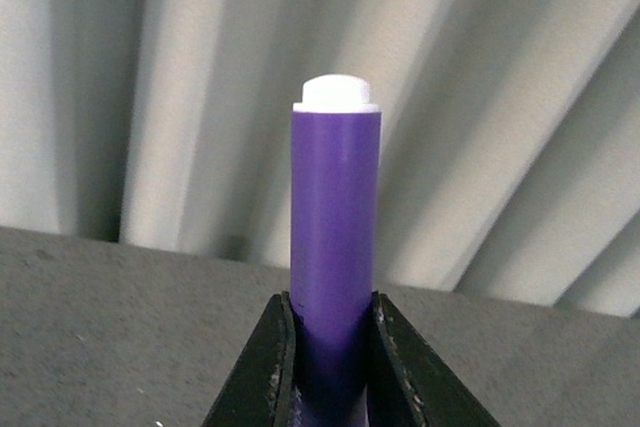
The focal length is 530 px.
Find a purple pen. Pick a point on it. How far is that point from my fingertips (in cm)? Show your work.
Where the fingertips would meet: pixel (323, 315), depth: about 10.2 cm
Purple pen: pixel (337, 117), depth: about 8.4 cm
Ahead = object depth - fingertip depth = 8.4 - 10.2 = -1.8 cm
Right of the fingertips: about 0.1 cm
Down from the fingertips: about -3.5 cm
Distance = sqrt(ahead^2 + right^2 + down^2) = sqrt((-1.8)^2 + 0.1^2 + (-3.5)^2) = 3.9 cm
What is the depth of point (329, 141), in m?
0.08
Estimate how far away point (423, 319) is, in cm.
48.3
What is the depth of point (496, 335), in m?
0.49
